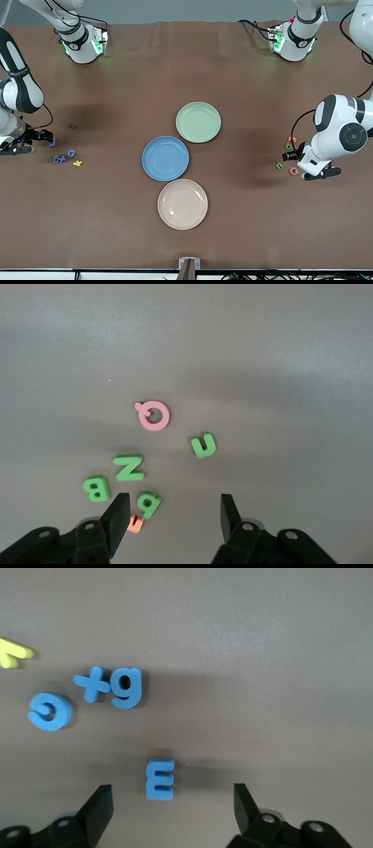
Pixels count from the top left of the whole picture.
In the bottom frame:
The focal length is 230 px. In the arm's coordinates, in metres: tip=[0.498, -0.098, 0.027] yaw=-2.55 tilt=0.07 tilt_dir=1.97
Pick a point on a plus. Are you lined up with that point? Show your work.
Plus: pixel (92, 683)
Going straight down, the gripper lands at: (175, 768)
Gap right in the image ≈ -0.065 m
Gap up in the image ≈ 0.076 m
Image right, in the arm's axes = (cos(yaw), sin(yaw)) = (cos(-2.55), sin(-2.55)) = (-0.830, -0.558)
Image up, in the arm's axes = (-sin(yaw), cos(yaw)) = (0.558, -0.830)
Move = gap right × image right + gap up × image up = -0.065 × (-0.830, -0.558) + 0.076 × (0.558, -0.830) = (0.096, -0.027) m
Goal = tip + move = (0.498, -0.098) + (0.096, -0.027) = (0.594, -0.125) m
Distance to move = √(0.096² + (-0.027)²) = 0.100 m
Lined up (within 0.02 m)? 0.100 ≥ 0.02, so no
